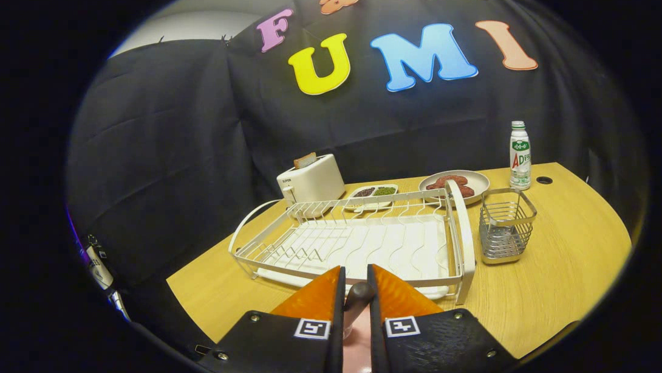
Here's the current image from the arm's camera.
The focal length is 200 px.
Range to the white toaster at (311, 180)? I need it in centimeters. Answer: Approximately 56.9 centimeters
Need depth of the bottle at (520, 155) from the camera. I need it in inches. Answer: Approximately 12.2 inches
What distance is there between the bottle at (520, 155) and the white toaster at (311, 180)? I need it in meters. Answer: Approximately 0.570 meters
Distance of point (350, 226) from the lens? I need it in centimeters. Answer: Approximately 46.7 centimeters
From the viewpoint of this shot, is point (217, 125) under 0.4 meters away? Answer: No
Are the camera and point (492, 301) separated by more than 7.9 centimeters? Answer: Yes
